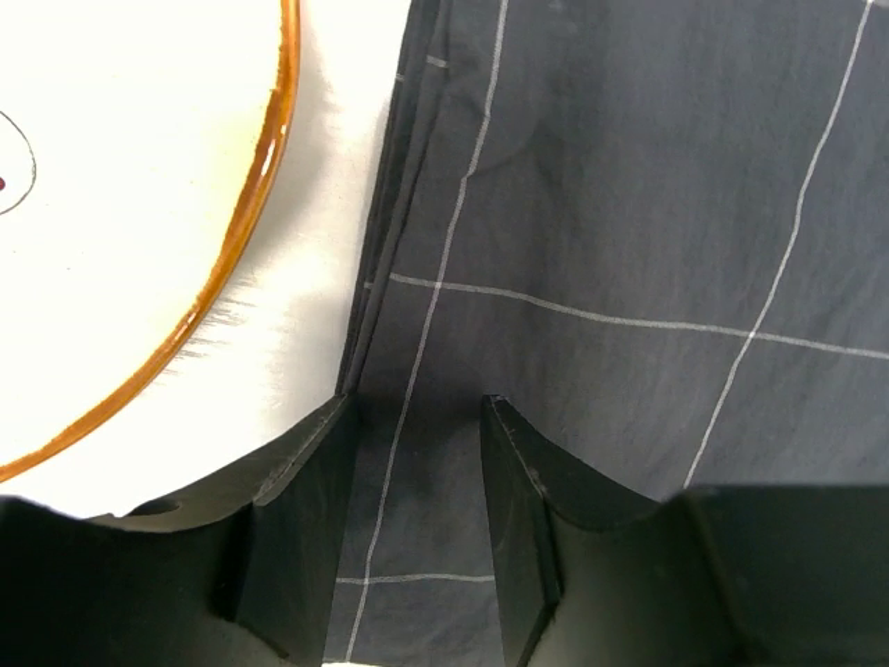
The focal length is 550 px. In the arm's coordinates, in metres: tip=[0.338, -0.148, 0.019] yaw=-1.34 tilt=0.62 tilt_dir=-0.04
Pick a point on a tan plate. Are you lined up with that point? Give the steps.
Tan plate: pixel (146, 111)
Where the gripper would land if lowered straight down: (418, 404)
Error right in the image ~ -0.061 m
Error up in the image ~ 0.074 m
Image right, in the arm's axes = (cos(yaw), sin(yaw)) = (cos(-1.34), sin(-1.34)) = (0.229, -0.973)
Image up, in the arm's axes = (-sin(yaw), cos(yaw)) = (0.973, 0.229)
Move = error right * image right + error up * image up = -0.061 * (0.229, -0.973) + 0.074 * (0.973, 0.229) = (0.058, 0.076) m
Goal = tip + move = (0.338, -0.148) + (0.058, 0.076) = (0.396, -0.072) m
Distance to move = sqrt(0.058**2 + 0.076**2) = 0.096 m
Lined up (within 0.02 m)? 0.096 >= 0.02, so no
